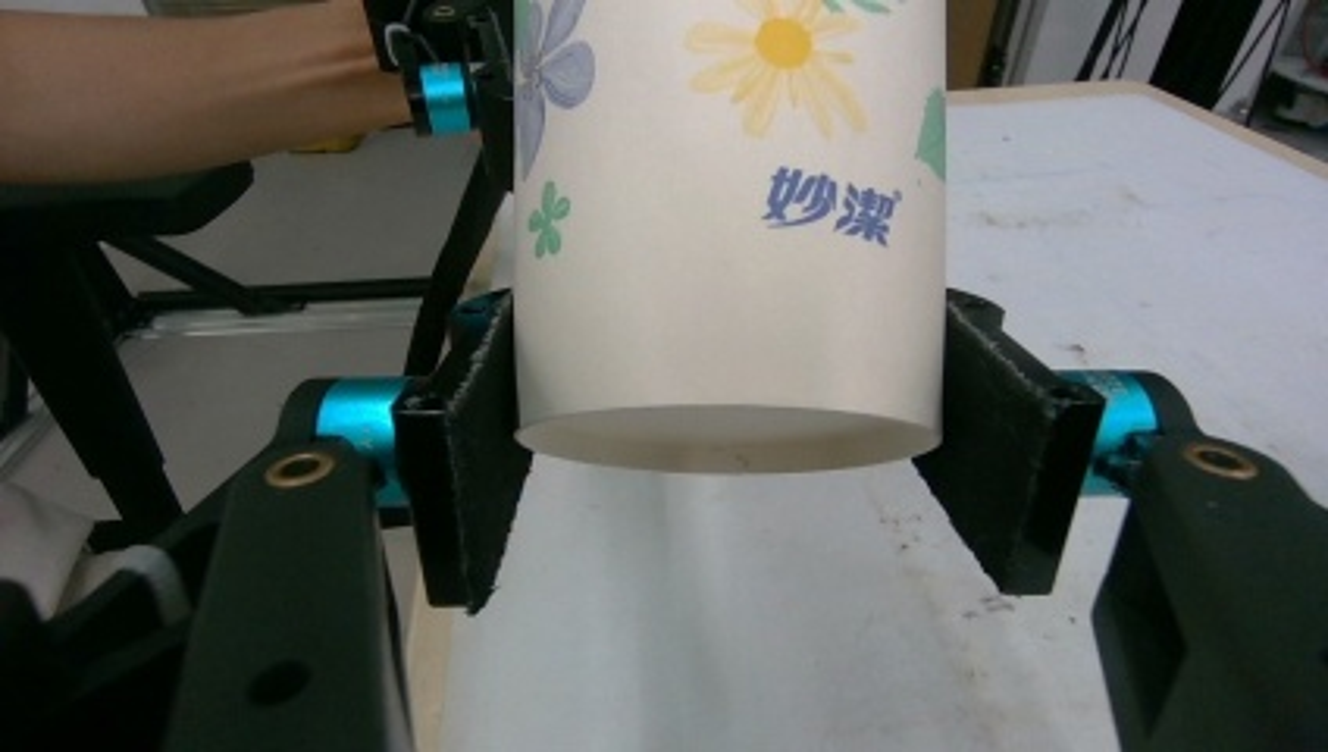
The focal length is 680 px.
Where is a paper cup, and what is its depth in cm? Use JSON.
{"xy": [731, 120], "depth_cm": 7.7}
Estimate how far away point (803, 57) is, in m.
0.078
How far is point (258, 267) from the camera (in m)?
1.683
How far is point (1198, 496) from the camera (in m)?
0.066
